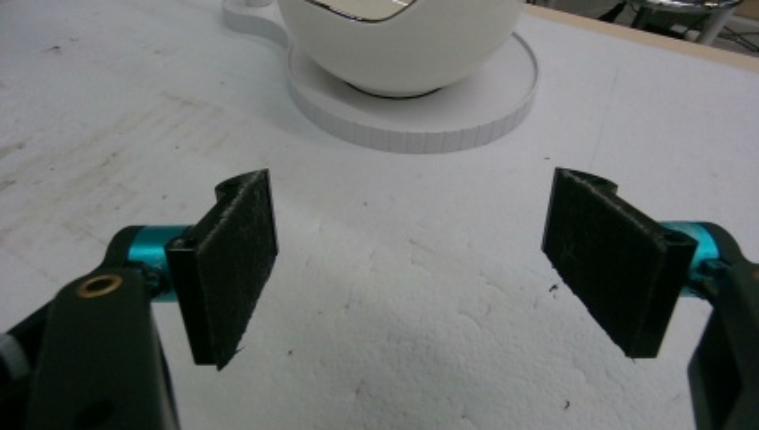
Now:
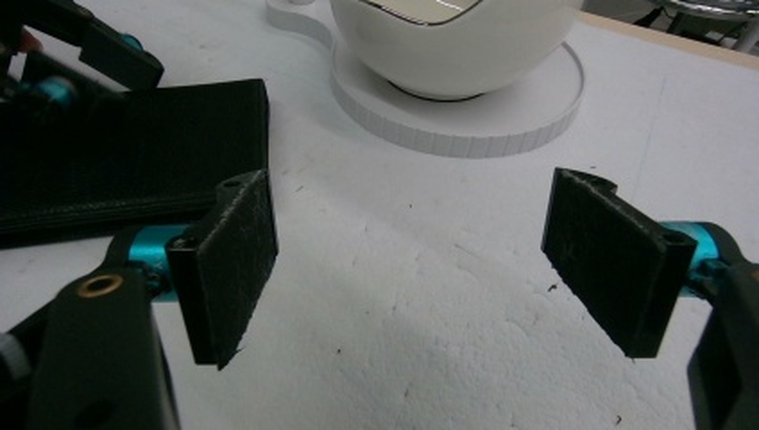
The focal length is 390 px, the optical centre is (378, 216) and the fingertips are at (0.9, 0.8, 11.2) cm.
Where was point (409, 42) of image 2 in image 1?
[359, 41]
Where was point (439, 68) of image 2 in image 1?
[391, 66]
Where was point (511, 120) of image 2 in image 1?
[466, 115]
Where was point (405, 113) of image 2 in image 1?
[360, 112]
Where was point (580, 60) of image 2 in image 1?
[533, 50]
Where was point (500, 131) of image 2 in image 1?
[455, 126]
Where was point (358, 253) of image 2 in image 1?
[312, 253]
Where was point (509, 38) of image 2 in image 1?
[454, 31]
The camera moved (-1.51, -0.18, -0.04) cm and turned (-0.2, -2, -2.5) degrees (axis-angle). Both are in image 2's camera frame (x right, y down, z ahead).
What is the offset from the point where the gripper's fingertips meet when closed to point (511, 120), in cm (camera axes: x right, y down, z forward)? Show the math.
Same point in image 1: (466, 115)
Lens distortion: small
Without the rotation = (466, 115) rotated by (0.2, 2, 2.5) degrees = (485, 117)
Parallax in x = 485 - 511 = -26 px
Pixels from centre = 485 - 378 = 107 px
Depth = (focal length * move right - pixels from centre * move ahead) / parallax = (390 * (-1.51) - 107 * (-0.04)) / (-26) = (-588.9 - (-4.28)) / (-26) = -584.62 / (-26) = 22.5 cm
Right of the camera = (x - centre x) * depth / focal length = (511 - 378) * 22.5 / 390 = 7.7 cm
Down from the camera = (y - centre y) * depth / focal length = (120 - 216) * 22.5 / 390 = -5.5 cm
Offset = (right, down, depth) - fingertips = (7.7, -5.5, 22.5) - (0.9, 0.8, 11.2) = (6.8, -6.3, 11.3) cm
Between the fingers? no
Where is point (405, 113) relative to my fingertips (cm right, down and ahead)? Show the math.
Same point in image 1: (360, 112)
Lens distortion: small
Without the rotation = (360, 112) rotated by (0.2, 2, 2.5) degrees = (378, 110)
Parallax in x = 378 - 405 = -27 px
Pixels from centre = 378 - 378 = 0 px
Depth = (focal length * move right - pixels from centre * move ahead) / parallax = (390 * (-1.51) - 0 * (-0.04)) / (-27) = (-588.9 - 0) / (-27) = -588.9 / (-27) = 21.8 cm
Right of the camera = (x - centre x) * depth / focal length = (405 - 378) * 21.8 / 390 = 1.5 cm
Down from the camera = (y - centre y) * depth / focal length = (113 - 216) * 21.8 / 390 = -5.8 cm
Offset = (right, down, depth) - fingertips = (1.5, -5.8, 21.8) - (0.9, 0.8, 11.2) = (0.6, -6.6, 10.6) cm
Between the fingers? no
